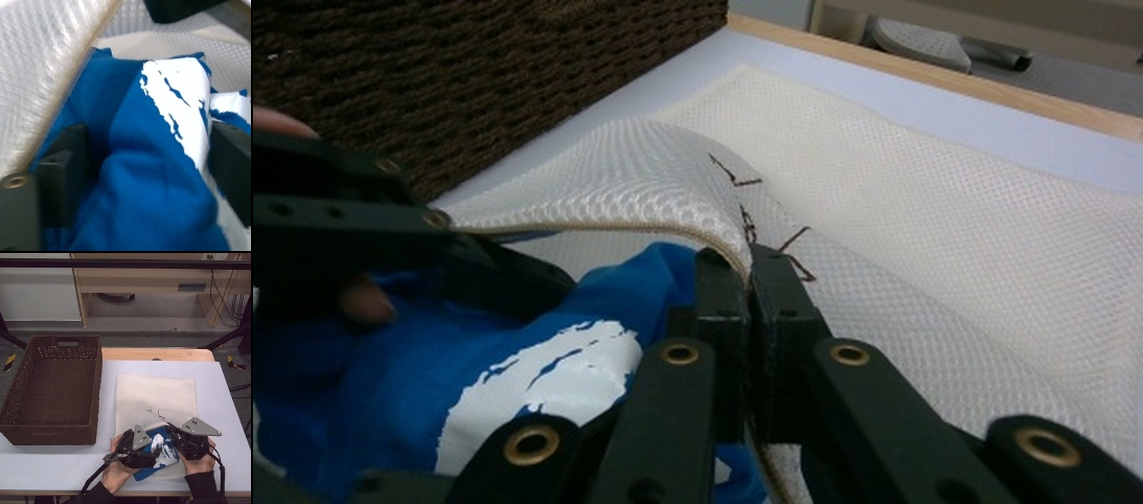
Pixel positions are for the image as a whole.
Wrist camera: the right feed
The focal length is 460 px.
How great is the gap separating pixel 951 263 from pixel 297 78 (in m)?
0.31

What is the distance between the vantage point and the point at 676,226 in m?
0.10

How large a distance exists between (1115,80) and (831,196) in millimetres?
2044

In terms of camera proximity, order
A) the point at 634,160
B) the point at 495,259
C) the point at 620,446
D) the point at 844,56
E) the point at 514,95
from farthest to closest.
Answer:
the point at 844,56, the point at 514,95, the point at 634,160, the point at 495,259, the point at 620,446

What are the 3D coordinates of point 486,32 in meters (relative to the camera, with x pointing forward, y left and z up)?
(0.248, 0.115, 0.120)

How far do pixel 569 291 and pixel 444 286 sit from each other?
0.03 metres

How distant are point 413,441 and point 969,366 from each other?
18.5 centimetres

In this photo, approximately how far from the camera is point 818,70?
0.38 meters

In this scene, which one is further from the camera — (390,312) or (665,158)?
(665,158)

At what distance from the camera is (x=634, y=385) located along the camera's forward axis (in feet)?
0.21

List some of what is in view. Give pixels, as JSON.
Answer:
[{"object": "mesh bag", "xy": [934, 242]}]

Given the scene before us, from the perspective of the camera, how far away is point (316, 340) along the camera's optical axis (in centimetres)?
9.9

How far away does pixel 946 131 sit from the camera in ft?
1.04

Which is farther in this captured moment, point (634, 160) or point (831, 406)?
point (634, 160)

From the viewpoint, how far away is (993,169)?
0.28 m

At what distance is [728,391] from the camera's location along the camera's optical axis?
8.0 cm

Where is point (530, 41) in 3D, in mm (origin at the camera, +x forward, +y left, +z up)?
(273, 100, 127)

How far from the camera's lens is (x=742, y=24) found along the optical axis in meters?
0.45
